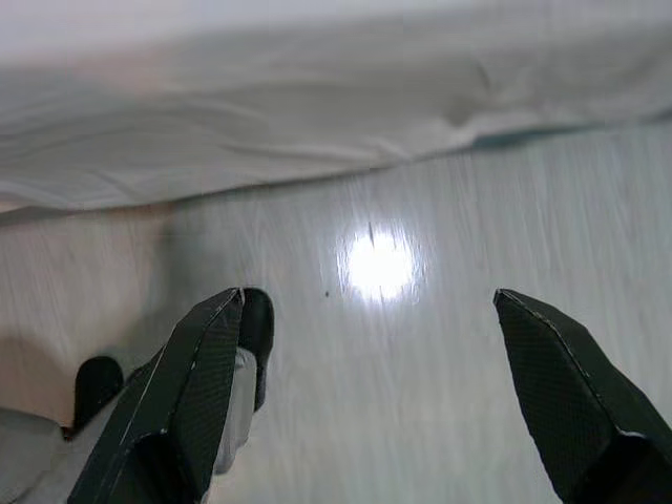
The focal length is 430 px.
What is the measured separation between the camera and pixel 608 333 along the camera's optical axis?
0.673 metres

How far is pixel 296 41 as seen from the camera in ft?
0.673

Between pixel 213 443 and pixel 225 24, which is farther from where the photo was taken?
pixel 225 24

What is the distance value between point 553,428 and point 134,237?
2.025 feet

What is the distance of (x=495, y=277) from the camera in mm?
681

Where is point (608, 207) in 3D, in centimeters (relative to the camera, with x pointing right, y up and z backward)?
(44.6, 6.5, -69.2)

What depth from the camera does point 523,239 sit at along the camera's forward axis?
2.236ft

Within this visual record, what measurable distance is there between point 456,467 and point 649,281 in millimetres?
436

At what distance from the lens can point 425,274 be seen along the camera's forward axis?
2.190ft

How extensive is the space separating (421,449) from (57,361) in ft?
1.776

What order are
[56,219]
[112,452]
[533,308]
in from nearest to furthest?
[112,452]
[533,308]
[56,219]

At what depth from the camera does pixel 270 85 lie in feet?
0.757

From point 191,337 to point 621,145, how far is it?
82.9 cm

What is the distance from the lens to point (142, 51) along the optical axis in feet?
0.626

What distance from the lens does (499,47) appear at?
0.242 m

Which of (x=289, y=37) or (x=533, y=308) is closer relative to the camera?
(x=533, y=308)

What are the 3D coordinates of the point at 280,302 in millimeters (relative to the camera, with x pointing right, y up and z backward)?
(-81, -82, -625)

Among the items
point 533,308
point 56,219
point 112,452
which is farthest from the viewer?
point 56,219

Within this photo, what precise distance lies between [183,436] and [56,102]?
20.4cm

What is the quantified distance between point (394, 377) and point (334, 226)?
0.248 m

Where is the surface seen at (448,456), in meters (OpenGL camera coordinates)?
(0.175, -0.324, -0.654)

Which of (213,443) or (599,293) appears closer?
(213,443)

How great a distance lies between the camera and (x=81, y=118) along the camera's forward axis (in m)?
0.226
